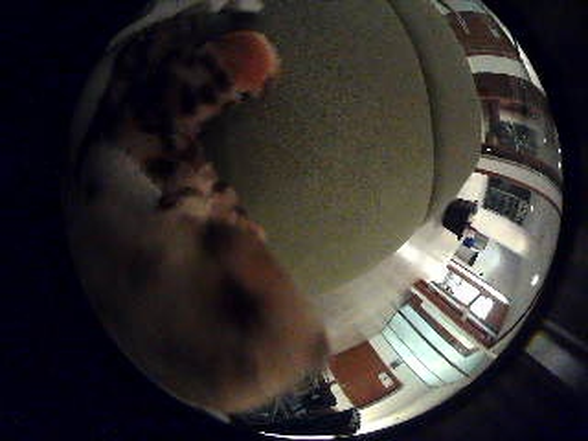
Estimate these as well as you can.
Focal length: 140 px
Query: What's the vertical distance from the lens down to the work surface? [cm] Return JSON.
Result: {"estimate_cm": 8.0}
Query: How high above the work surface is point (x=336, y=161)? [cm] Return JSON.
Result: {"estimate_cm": 0.0}
